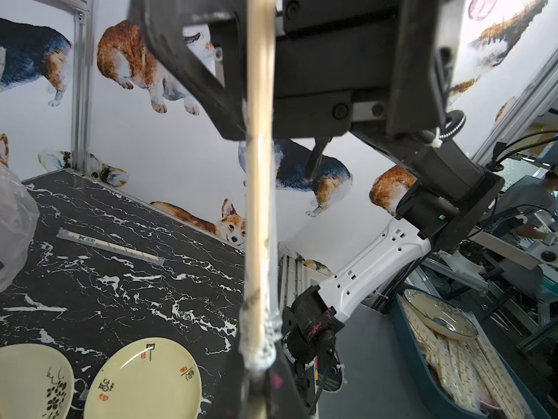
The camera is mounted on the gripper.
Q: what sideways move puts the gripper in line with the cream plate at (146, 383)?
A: 16.4 centimetres left.
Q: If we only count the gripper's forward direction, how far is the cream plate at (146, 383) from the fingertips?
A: Roughly 13.7 centimetres.
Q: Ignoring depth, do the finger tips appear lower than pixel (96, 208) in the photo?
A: Yes.
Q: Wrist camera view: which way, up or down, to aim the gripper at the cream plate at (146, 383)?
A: Down.
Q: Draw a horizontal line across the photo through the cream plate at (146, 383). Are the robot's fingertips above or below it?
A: Above.
